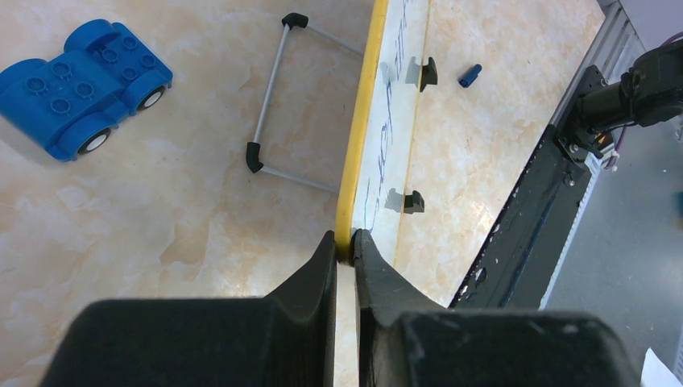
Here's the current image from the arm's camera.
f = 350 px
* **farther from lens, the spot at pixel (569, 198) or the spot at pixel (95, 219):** the spot at pixel (569, 198)
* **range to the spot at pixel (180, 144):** 269mm
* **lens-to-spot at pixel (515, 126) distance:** 475mm
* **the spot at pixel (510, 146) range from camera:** 465mm
